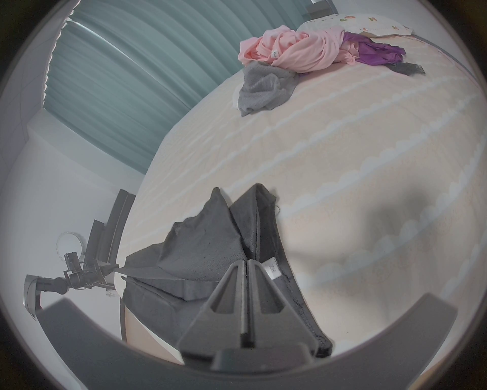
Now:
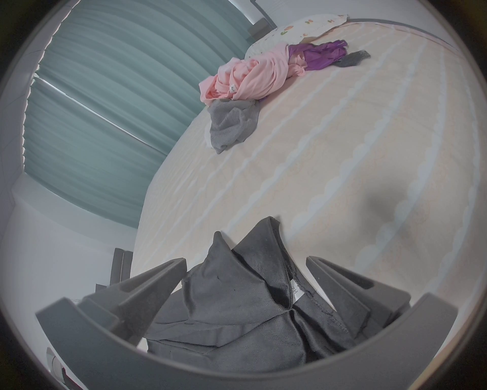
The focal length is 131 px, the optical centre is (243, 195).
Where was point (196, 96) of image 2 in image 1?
[235, 57]
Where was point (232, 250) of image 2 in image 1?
[229, 208]
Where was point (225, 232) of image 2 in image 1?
[226, 192]
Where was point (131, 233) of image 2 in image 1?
[138, 178]
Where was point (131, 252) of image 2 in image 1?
[134, 195]
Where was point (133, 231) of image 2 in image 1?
[141, 176]
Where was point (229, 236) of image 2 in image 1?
[229, 195]
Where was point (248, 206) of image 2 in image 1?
[256, 172]
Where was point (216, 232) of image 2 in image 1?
[215, 188]
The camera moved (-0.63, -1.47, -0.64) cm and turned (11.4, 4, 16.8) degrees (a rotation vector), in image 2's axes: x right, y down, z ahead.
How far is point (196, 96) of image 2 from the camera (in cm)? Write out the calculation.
Match in image 1: (235, 57)
Lens distortion: too large to triangulate
Depth by eye ≈ 108.4 cm
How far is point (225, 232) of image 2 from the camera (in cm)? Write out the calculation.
Match in image 1: (226, 192)
Lens distortion: small
With the camera's turn undone = (226, 192) rotated by (-11.4, -4, -16.8) degrees = (220, 225)
Shift in y = 225 - 232 = -7 px, too small to triangulate
Depth by eye ≈ 21.5 cm
